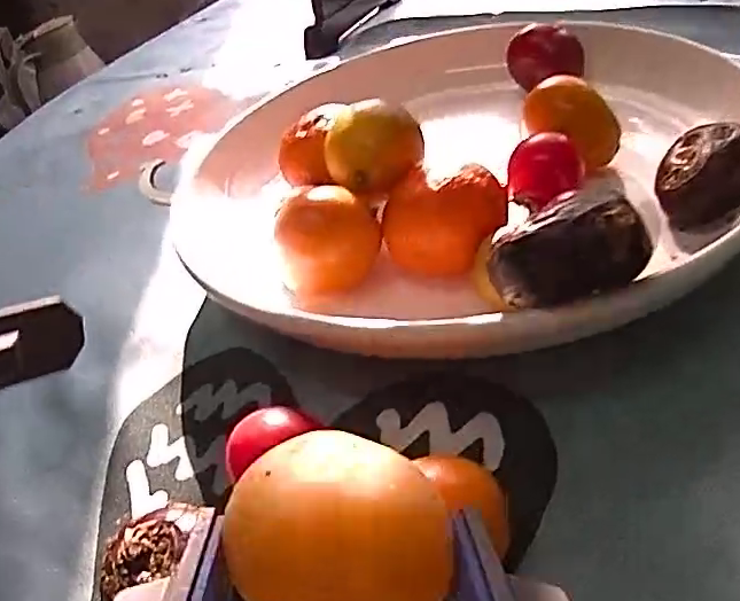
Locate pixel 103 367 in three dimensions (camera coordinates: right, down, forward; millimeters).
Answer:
(-107, 26, 269)

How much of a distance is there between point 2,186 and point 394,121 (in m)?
0.334

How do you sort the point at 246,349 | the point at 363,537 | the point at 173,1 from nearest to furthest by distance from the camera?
1. the point at 363,537
2. the point at 246,349
3. the point at 173,1

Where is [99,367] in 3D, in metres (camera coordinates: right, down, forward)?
(-0.109, 0.026, 0.270)

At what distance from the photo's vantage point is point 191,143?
16.61 inches

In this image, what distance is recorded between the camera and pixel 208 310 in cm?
28.4

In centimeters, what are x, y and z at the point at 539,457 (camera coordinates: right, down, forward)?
(4.7, 4.3, 18.7)

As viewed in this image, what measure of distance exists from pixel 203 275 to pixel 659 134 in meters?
0.207

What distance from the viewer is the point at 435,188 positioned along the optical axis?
231mm

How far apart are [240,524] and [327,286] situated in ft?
0.478

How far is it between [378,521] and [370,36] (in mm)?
473

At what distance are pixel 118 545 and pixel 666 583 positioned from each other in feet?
0.467

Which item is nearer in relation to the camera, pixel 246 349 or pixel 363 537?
pixel 363 537

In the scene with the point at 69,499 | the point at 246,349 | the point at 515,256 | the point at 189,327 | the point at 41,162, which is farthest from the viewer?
the point at 41,162

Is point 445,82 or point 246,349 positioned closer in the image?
point 246,349

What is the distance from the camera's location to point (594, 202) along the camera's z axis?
0.172 metres

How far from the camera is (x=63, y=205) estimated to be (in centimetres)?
39.9

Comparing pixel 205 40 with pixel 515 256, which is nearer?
pixel 515 256

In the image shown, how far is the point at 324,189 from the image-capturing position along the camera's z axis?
9.54 inches

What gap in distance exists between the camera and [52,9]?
148.1 centimetres

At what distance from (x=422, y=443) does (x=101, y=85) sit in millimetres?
501

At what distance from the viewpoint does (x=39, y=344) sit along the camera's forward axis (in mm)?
163

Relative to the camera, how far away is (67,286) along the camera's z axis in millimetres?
328
